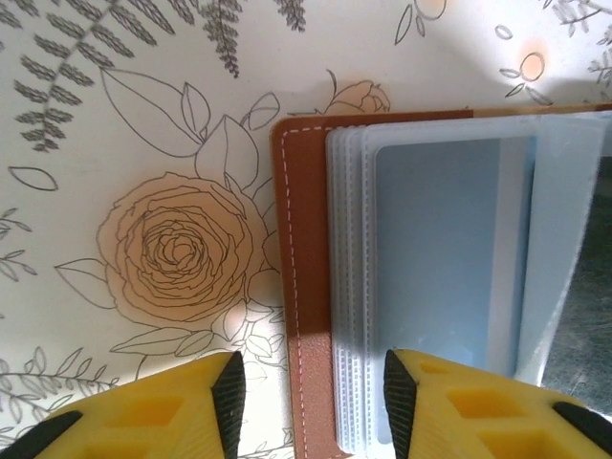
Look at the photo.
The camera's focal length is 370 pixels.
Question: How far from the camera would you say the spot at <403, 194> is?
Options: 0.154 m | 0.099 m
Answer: 0.099 m

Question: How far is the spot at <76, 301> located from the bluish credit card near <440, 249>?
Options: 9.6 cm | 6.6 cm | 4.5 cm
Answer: 9.6 cm

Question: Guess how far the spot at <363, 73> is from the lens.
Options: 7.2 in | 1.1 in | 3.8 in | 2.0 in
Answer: 3.8 in

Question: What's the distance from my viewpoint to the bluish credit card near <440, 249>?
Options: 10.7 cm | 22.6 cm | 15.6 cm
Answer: 10.7 cm

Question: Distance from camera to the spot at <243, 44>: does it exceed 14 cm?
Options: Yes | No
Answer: No

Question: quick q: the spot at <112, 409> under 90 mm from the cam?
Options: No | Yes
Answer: Yes

